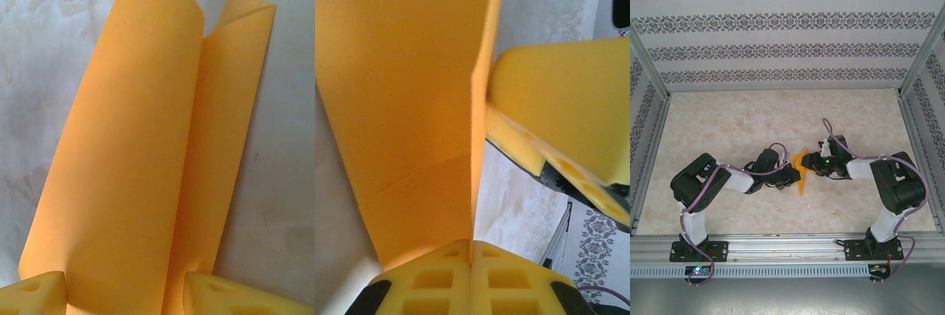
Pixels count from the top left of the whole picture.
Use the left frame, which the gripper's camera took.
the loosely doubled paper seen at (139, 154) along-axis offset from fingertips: 1.1 centimetres
